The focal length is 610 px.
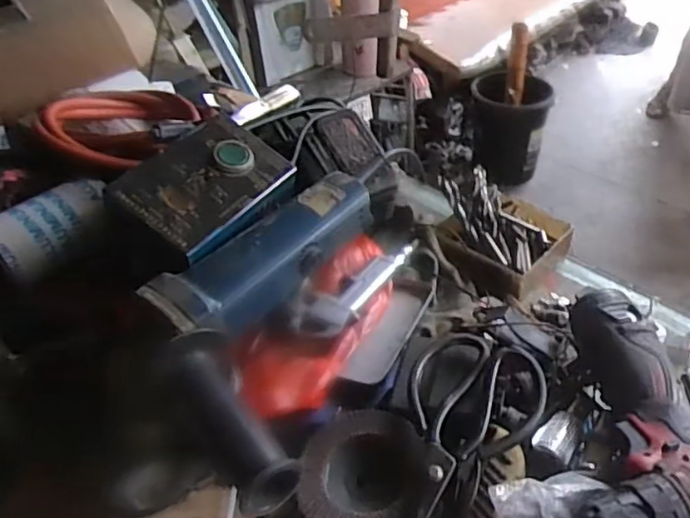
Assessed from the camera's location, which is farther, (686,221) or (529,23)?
(529,23)

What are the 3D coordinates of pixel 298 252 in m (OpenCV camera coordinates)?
(-0.037, -0.005, 0.502)

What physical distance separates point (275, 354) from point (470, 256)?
21.5cm

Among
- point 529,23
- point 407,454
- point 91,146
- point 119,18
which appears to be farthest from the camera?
point 529,23

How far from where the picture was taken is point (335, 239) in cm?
53.4

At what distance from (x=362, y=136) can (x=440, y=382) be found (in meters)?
0.274

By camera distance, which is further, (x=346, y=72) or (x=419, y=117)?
(x=419, y=117)

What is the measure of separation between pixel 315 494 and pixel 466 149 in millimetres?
2172

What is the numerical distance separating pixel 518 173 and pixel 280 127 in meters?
1.760

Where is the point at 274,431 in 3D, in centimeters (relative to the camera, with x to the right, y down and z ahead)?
(-5.1, 12.5, 44.7)

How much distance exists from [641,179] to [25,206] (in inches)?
89.40

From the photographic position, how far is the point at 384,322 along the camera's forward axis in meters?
0.532

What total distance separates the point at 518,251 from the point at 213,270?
29.2 centimetres

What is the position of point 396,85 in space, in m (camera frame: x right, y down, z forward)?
(0.178, -0.596, 2.095)

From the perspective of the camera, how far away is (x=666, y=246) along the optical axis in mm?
2020

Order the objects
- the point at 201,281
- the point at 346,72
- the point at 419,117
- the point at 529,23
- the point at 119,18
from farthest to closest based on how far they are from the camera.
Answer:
the point at 529,23, the point at 419,117, the point at 346,72, the point at 119,18, the point at 201,281

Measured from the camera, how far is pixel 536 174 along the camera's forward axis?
7.849 ft

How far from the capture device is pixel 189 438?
456 millimetres

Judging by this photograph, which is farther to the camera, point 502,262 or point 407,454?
point 502,262

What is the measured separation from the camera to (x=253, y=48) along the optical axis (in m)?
1.865

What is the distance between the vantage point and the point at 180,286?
1.563ft

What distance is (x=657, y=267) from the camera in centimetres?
193.9

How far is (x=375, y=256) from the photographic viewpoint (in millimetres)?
591
